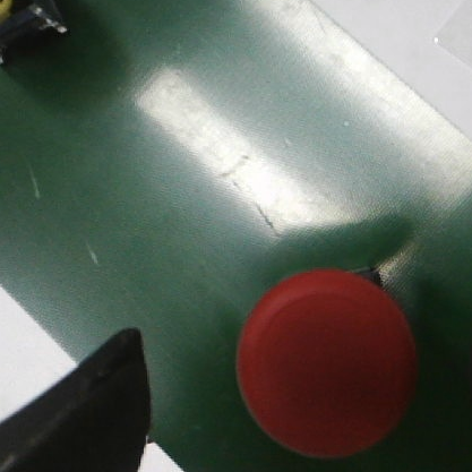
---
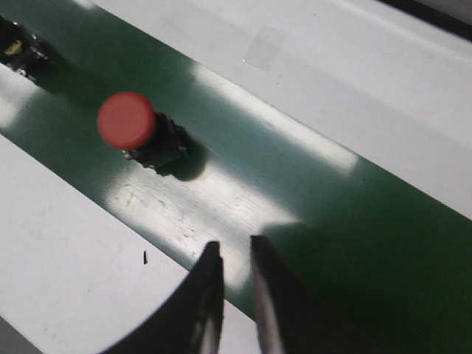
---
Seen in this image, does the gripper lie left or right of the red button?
right
